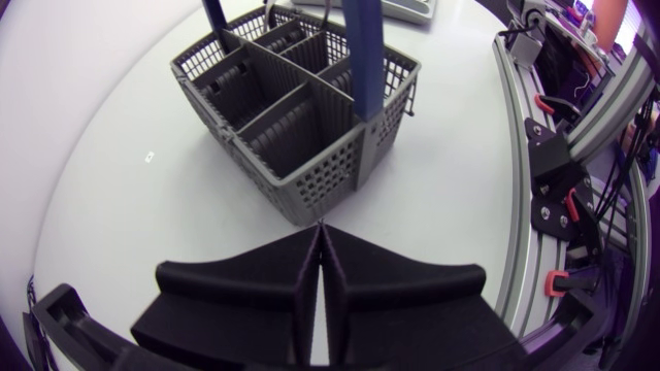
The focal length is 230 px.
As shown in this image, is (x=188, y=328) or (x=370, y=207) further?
(x=370, y=207)

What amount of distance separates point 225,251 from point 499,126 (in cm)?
40.2

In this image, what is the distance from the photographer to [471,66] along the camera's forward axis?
0.332 metres

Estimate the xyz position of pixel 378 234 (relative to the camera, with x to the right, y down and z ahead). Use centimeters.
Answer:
(5.9, 6.6, 22.2)

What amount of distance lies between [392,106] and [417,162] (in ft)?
0.313

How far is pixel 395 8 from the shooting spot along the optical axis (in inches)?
14.92

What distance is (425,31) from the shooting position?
1.275ft

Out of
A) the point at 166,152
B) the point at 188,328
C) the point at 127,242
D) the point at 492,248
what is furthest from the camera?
the point at 166,152

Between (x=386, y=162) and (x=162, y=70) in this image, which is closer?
(x=386, y=162)

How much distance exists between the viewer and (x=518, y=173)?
0.730 feet

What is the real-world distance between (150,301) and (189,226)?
120 mm

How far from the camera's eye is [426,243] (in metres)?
0.212

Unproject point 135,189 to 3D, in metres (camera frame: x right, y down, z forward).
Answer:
(-0.280, 0.032, 0.272)

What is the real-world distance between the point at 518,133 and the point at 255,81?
36.6cm

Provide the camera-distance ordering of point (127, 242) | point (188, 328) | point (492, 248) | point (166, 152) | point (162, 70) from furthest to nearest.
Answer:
point (162, 70) > point (166, 152) > point (127, 242) > point (492, 248) > point (188, 328)

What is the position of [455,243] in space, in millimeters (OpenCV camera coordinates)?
(142, 80, 208)

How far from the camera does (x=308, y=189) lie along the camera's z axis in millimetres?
171

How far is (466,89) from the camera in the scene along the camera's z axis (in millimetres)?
306

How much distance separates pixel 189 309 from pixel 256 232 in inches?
8.13

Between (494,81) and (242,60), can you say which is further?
(494,81)

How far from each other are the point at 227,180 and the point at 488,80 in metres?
0.445

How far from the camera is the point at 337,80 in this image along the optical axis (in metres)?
0.218

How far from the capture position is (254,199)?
0.251m
